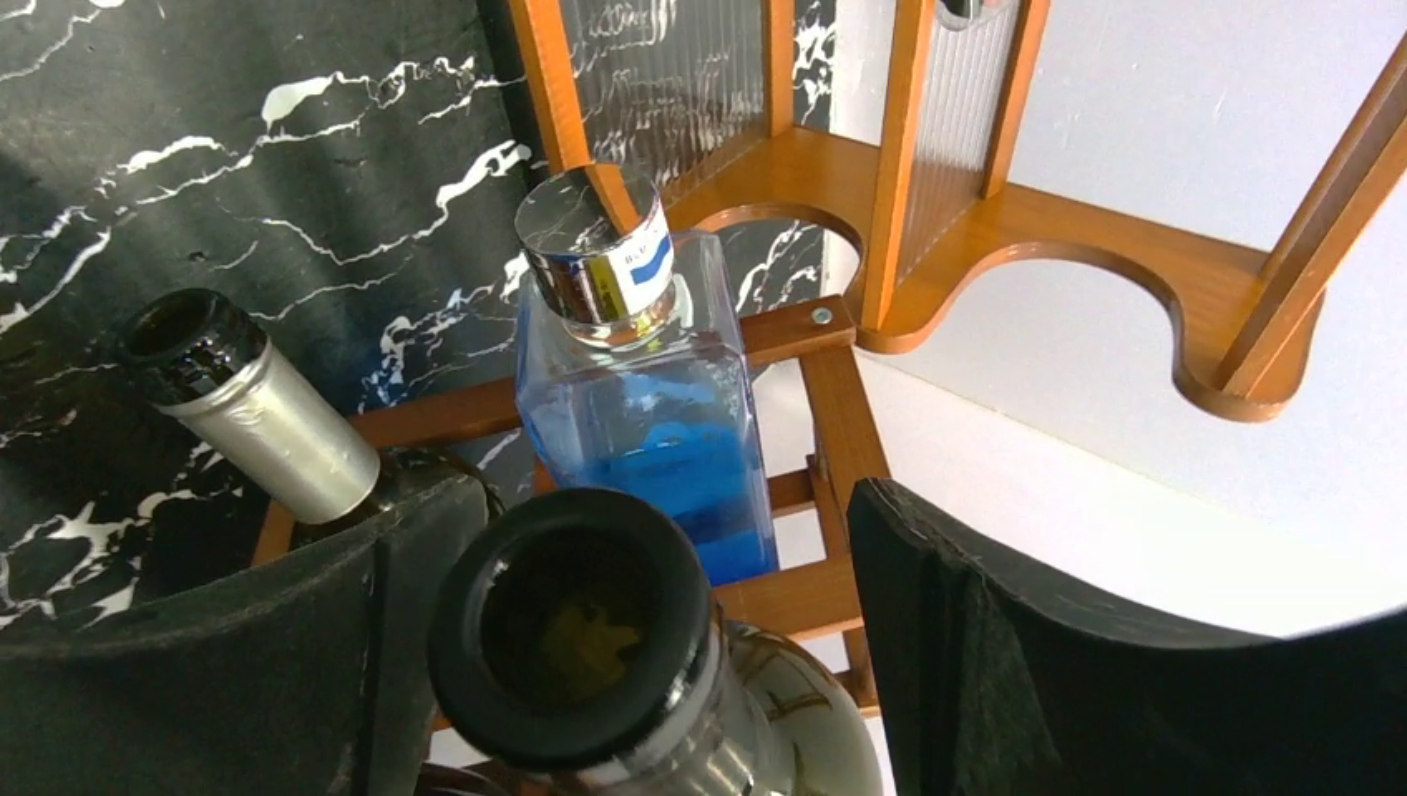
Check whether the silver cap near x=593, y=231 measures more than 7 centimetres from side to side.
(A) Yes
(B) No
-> (B)
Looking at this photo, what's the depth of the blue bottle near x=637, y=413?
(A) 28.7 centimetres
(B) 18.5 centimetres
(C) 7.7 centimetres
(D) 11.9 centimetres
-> (B)
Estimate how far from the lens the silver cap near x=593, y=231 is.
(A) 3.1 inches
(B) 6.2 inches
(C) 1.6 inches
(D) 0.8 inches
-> (B)
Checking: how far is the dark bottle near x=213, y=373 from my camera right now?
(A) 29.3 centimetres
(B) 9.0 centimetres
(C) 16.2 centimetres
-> (C)
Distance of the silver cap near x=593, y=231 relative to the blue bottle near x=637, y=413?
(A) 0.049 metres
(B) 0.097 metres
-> (A)
